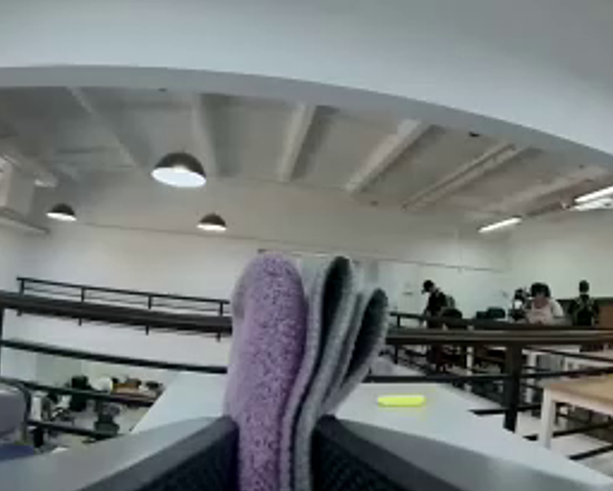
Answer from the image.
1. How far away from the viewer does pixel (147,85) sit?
Roughly 1.771 meters.
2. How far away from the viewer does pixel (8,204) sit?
Roughly 4.108 meters.
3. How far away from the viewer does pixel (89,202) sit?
Roughly 6.320 meters.
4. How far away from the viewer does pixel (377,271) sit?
Roughly 6.601 meters.
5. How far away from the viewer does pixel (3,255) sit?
Roughly 5.773 meters.
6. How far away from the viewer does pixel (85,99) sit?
Roughly 4.293 meters.
